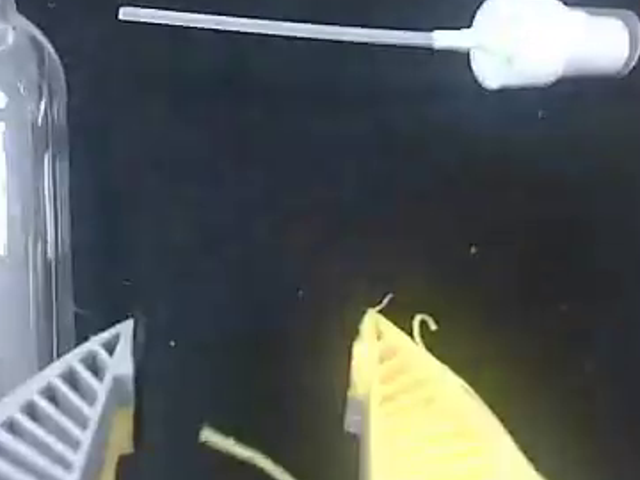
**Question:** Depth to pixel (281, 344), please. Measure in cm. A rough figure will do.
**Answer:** 19 cm

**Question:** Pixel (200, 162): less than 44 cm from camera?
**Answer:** yep

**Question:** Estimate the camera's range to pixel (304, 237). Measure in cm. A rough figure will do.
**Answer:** 21 cm

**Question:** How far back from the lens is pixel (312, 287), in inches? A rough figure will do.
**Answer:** 8 in

